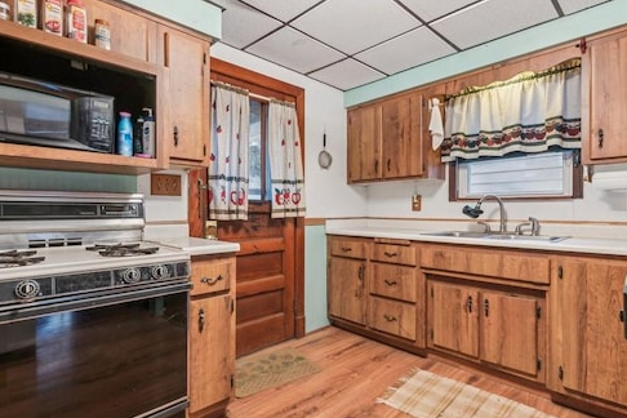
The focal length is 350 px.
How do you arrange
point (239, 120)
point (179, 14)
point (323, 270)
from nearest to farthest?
point (179, 14)
point (239, 120)
point (323, 270)

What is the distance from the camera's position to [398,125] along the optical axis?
10.1 feet

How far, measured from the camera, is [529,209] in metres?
2.52

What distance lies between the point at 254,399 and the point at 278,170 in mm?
1661

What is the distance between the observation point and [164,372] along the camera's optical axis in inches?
59.1

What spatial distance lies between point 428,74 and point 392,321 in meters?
2.06

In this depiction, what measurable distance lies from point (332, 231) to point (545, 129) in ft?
5.96

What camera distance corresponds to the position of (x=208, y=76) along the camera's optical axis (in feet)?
6.93

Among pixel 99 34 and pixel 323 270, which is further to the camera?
pixel 323 270

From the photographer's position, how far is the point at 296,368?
2.42 metres

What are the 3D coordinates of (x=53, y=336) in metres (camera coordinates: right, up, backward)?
(-0.89, -0.44, -1.22)

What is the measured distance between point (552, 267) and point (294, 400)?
166 cm

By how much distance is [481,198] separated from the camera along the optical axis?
2674 millimetres

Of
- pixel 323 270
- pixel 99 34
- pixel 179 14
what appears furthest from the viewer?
pixel 323 270

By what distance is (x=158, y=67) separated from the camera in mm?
1734

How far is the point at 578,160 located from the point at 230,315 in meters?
2.44

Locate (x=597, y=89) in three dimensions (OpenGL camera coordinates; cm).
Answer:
(166, 69, -199)

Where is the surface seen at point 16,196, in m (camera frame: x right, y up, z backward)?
(-1.33, 0.05, -1.60)

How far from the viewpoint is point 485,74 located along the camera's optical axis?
8.61 feet

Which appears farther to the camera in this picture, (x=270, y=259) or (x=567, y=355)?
(x=270, y=259)

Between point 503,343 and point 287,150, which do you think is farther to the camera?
point 287,150

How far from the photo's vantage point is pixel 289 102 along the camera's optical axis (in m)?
3.03

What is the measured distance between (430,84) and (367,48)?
661 mm
